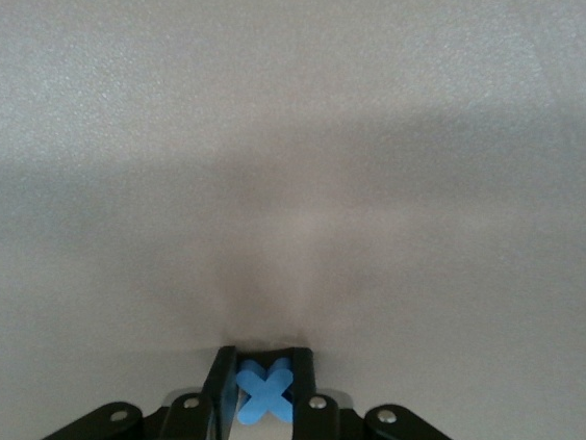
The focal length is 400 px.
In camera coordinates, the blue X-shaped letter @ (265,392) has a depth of 6 in.
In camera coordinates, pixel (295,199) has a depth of 6 in.
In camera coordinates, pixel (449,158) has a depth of 5 in.
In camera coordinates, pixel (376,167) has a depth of 5 in.
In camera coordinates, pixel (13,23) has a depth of 5 in.
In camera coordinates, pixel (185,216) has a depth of 6 in.
